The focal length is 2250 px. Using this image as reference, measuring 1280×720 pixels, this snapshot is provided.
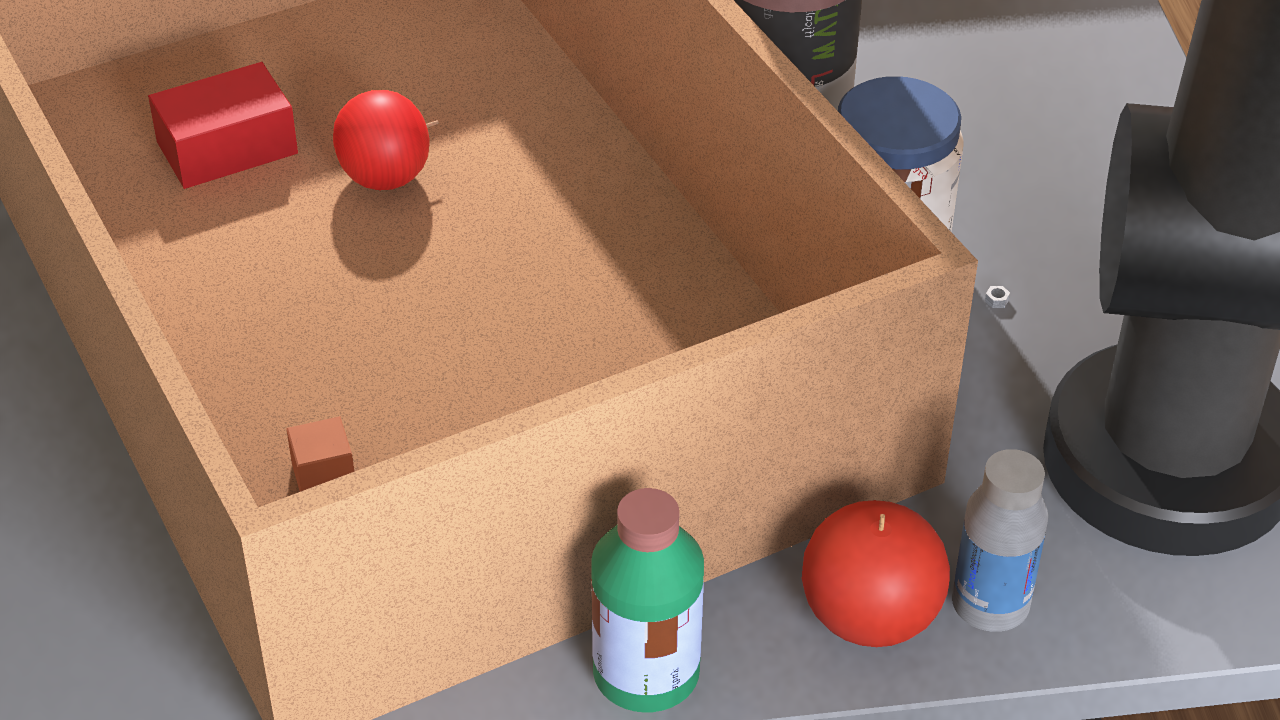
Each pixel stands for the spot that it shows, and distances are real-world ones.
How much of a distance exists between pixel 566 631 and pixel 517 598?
51 mm

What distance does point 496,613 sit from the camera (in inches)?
45.11

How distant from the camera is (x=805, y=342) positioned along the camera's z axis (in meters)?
1.125

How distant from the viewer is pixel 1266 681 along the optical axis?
1.188m

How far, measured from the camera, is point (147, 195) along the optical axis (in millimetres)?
1437

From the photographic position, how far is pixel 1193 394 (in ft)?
3.882

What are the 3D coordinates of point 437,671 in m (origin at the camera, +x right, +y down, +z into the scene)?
(-0.104, 0.160, 1.153)

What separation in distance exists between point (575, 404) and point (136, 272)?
0.423 metres

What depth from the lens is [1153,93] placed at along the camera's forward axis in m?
1.522

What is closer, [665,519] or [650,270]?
[665,519]

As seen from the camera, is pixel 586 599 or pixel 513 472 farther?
pixel 586 599

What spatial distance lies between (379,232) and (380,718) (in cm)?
37.2

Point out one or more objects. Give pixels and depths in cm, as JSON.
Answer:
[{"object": "block", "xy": [319, 452], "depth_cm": 123.8}, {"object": "box", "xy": [223, 124], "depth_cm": 142.5}]

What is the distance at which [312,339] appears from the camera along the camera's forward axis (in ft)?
4.412

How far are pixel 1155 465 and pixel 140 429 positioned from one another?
0.549 m

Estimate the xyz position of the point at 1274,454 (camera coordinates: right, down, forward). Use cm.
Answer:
(35.0, 5.2, 124.0)

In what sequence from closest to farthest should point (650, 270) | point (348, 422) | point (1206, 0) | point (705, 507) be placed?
point (1206, 0), point (705, 507), point (348, 422), point (650, 270)

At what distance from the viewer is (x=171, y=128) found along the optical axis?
1421 millimetres
